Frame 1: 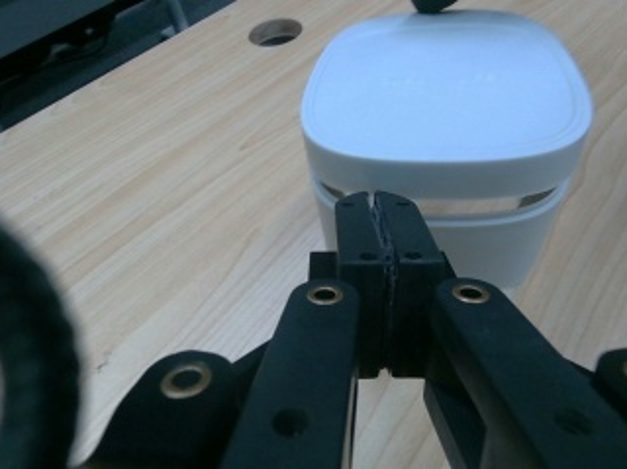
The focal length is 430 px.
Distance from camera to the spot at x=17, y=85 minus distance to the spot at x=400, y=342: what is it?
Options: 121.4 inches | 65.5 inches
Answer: 65.5 inches
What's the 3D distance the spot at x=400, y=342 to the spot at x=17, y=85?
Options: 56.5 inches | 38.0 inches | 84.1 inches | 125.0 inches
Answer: 84.1 inches
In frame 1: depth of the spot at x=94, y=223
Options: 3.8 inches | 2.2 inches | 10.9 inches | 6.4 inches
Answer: 10.9 inches
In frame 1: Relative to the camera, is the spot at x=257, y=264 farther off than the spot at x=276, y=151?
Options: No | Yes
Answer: No
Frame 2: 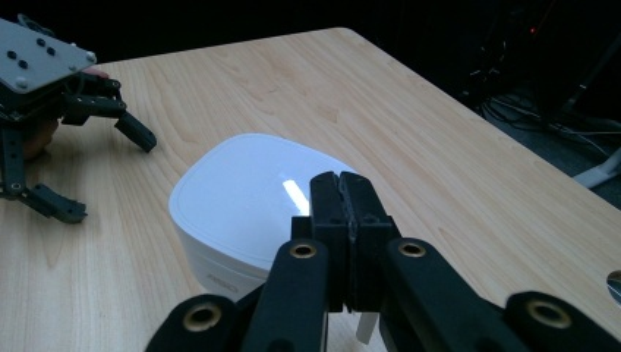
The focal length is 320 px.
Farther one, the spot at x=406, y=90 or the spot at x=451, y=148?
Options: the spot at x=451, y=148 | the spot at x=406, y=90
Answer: the spot at x=406, y=90
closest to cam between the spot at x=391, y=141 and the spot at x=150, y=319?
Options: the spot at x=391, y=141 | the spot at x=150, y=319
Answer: the spot at x=150, y=319
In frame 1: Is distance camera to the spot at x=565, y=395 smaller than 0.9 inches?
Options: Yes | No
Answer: No
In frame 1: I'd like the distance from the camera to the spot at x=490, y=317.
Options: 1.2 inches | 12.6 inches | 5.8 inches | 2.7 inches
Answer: 2.7 inches
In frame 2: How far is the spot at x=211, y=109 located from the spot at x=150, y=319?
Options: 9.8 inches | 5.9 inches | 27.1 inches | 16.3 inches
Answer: 9.8 inches
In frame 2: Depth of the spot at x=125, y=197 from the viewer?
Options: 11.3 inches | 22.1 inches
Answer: 11.3 inches
